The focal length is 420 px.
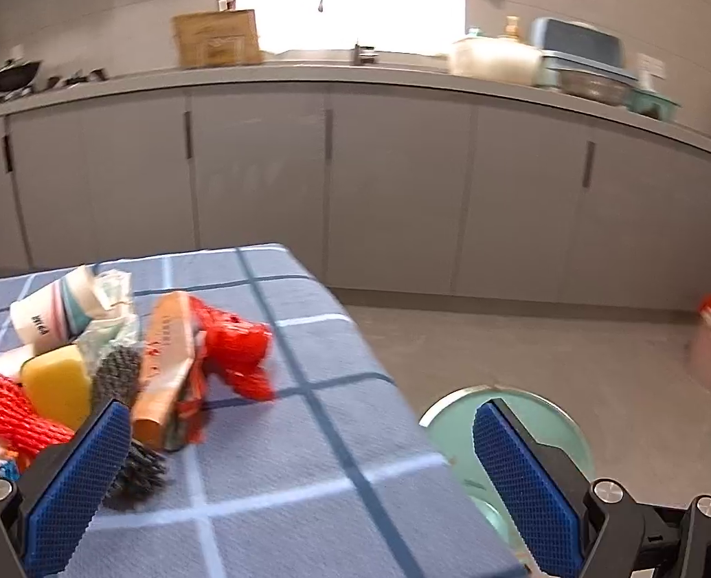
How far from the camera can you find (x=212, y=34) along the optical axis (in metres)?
1.40

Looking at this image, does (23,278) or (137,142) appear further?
(137,142)

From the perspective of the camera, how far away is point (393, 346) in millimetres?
1283

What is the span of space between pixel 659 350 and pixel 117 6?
2.72m

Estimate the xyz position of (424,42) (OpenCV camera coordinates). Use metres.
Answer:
(0.316, -1.007, 1.530)

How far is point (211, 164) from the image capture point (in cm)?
122.9

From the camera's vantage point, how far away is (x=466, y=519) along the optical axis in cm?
24.1

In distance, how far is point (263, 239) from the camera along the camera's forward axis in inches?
52.89

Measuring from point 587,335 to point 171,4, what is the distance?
2.16 m

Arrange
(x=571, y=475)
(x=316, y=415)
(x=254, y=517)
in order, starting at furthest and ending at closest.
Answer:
(x=316, y=415)
(x=254, y=517)
(x=571, y=475)

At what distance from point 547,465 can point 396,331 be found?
1.28 metres

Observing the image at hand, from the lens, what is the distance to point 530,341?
134.1 centimetres

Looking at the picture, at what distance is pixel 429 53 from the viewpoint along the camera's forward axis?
5.086ft

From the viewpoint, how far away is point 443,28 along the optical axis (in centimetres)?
149.9

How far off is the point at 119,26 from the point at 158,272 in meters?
1.71

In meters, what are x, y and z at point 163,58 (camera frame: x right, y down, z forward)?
(-0.819, -1.032, 1.538)

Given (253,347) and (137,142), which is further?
(137,142)

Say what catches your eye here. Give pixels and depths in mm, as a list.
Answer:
- white paper cup (53, 313): 314 mm
- orange box (166, 368): 313 mm
- pale green bin (453, 437): 520 mm
- yellow sponge (56, 385): 244 mm
